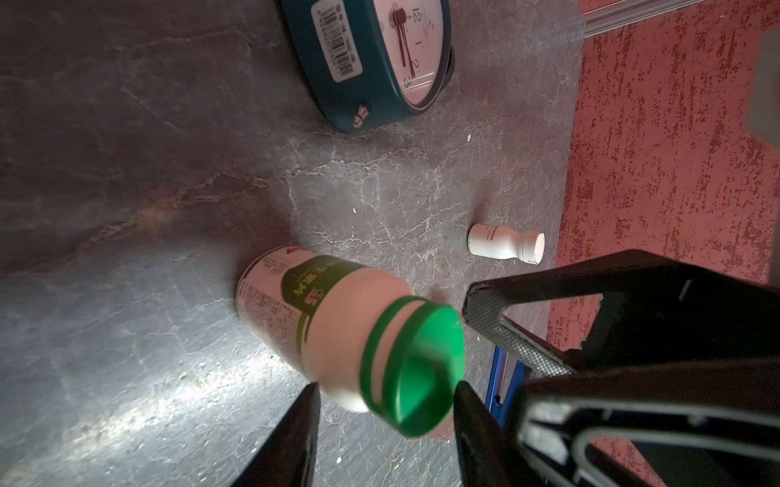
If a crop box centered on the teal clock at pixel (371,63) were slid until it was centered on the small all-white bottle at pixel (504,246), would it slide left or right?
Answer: Right
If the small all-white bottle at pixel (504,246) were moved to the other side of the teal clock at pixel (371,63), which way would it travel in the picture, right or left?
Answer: Left
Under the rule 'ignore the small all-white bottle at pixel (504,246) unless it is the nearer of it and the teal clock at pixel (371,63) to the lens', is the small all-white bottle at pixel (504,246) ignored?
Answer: Yes
